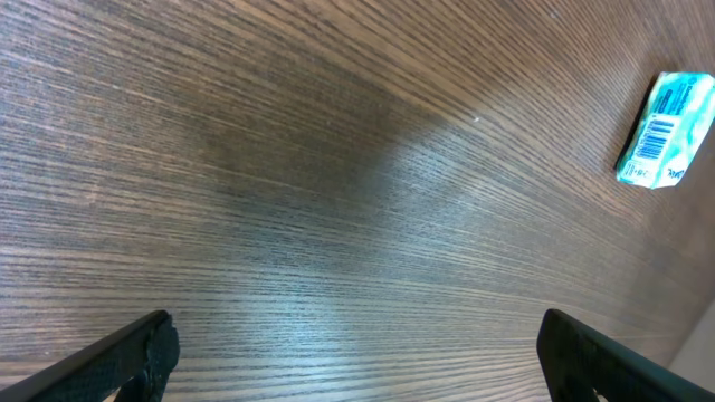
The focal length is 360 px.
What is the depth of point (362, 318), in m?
0.18
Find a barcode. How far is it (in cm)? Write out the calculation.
Position in the image: (659, 130)
Endpoints: (645, 158), (663, 121)
Apparent span = √((663 − 645)² + (158 − 121)²) = 41 px
Actual span ≈ 2.5 cm
Distance from the camera = focal length × actual span / apparent span = 360 × 2.5 / 41 = 22.0 cm
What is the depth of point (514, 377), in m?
0.31
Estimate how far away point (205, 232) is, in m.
0.12
